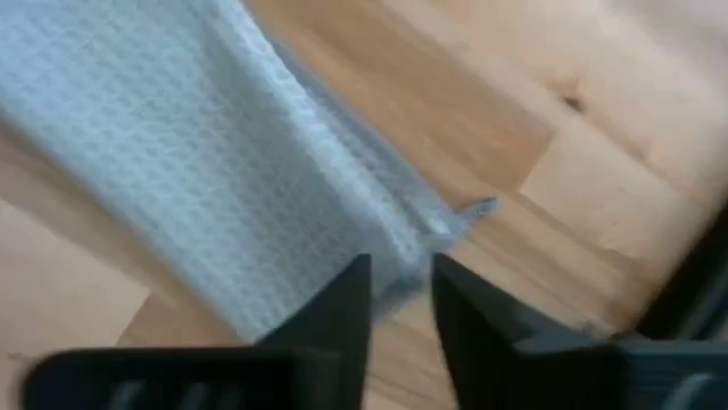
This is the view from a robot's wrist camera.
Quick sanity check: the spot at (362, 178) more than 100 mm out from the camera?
Yes.

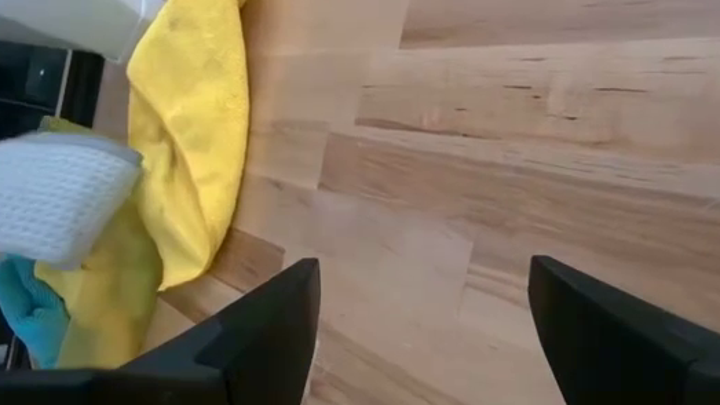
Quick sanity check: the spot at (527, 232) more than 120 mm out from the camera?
Yes.

